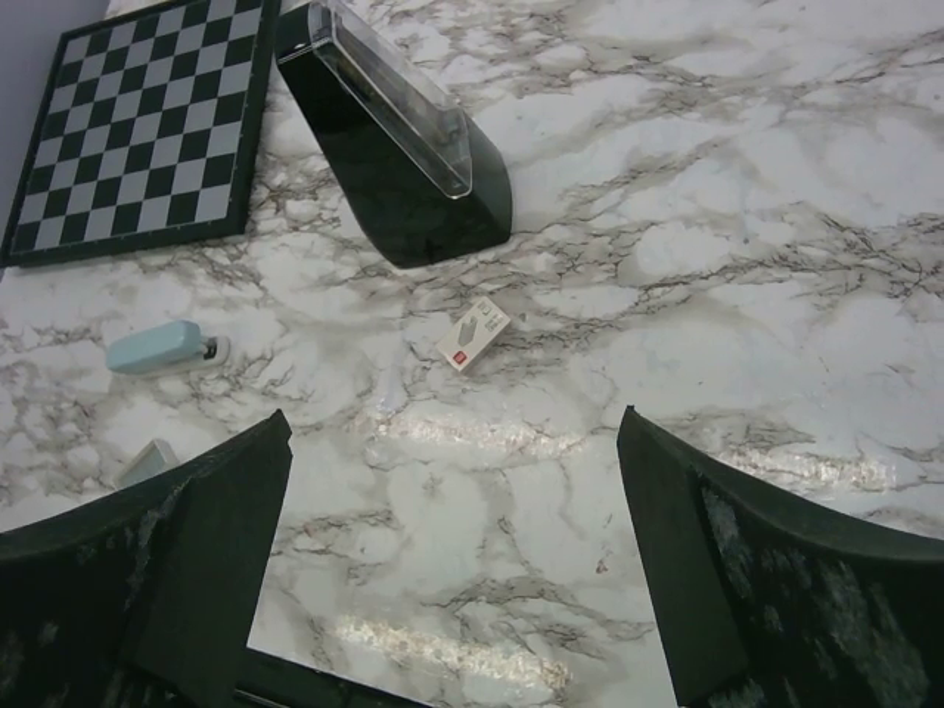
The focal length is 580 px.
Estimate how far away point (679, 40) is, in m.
0.463
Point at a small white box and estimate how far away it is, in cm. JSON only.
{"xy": [483, 323], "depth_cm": 43.0}
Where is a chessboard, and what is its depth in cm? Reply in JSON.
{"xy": [142, 148], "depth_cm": 59.9}
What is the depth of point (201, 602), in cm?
10.1
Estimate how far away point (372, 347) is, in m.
0.471
